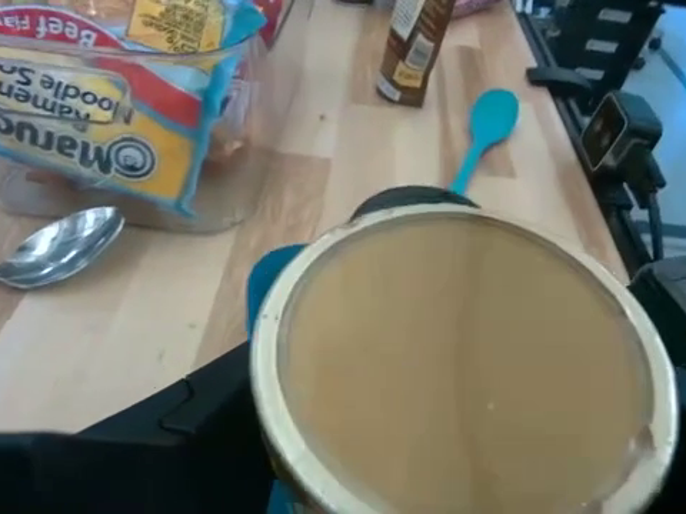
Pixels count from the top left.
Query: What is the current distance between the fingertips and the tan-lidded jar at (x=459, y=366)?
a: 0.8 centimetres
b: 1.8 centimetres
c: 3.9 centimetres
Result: c: 3.9 centimetres
